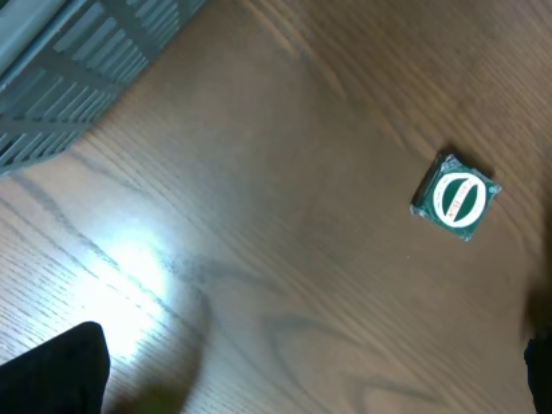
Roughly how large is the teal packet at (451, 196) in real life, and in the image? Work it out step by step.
Real size ≈ 6.5 cm
Edge pixels: (425, 180), (482, 215)
Size in pixels = √((482 - 425)² + (215 - 180)²) = 67 px
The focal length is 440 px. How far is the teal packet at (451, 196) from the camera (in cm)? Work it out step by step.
Distance = focal length · real size / size in pixels = 440 · 6.5 / 67 = 42.7 cm
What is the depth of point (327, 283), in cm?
42.7
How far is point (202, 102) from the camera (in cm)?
38.8
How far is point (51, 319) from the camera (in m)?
0.381
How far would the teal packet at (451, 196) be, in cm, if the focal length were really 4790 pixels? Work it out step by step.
Distance = focal length · real size / size in pixels = 4790 · 6.5 / 67 = 464.7 cm
